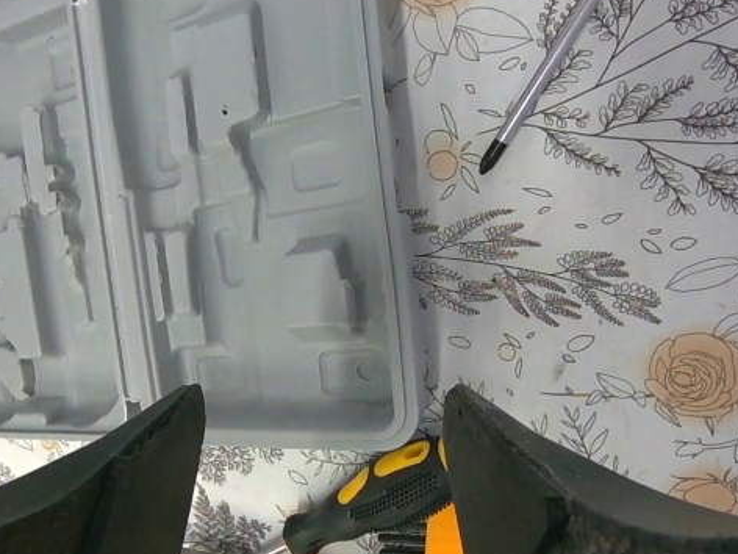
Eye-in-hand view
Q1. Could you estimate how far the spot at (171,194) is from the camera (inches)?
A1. 10.1

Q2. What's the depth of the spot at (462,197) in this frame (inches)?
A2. 8.4

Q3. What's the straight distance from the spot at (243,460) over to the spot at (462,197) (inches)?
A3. 5.6

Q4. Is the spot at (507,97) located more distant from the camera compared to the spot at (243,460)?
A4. No.

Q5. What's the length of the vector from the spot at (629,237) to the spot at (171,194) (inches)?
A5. 6.9

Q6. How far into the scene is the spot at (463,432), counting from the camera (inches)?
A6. 5.0

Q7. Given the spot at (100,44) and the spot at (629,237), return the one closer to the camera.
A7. spot at (629,237)

